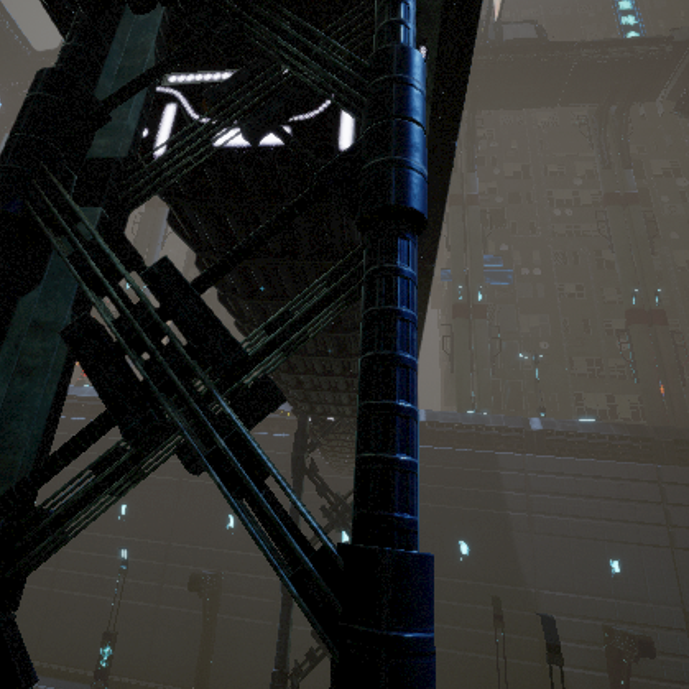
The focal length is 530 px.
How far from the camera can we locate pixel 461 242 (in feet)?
125

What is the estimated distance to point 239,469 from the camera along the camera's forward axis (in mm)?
2550

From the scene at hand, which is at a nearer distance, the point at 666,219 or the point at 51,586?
the point at 51,586

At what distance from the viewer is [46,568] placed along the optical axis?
1110 inches

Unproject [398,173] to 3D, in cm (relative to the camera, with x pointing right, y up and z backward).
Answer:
(30, 99, -298)

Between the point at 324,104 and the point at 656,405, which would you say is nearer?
the point at 324,104

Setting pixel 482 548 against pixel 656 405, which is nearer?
pixel 482 548

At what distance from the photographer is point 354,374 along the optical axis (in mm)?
12036

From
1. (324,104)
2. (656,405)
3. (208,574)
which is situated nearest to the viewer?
(324,104)

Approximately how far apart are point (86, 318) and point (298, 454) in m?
13.9

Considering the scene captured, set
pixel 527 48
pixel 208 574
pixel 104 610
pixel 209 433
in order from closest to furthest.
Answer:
pixel 209 433 → pixel 208 574 → pixel 104 610 → pixel 527 48

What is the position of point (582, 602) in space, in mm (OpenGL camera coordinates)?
(10393, -11259, -26763)

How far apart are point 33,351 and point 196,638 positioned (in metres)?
27.7

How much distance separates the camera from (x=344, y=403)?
47.7 ft

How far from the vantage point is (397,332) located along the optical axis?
276cm

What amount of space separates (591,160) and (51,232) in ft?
174

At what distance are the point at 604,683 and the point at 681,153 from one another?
42.0m

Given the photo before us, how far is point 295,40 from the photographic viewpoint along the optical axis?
11.7ft

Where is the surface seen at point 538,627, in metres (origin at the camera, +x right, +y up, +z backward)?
(8.37, -12.32, -26.56)

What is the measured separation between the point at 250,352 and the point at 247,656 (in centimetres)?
2742

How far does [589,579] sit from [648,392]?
12520mm

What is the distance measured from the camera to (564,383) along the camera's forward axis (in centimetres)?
4150

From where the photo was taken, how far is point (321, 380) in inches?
496
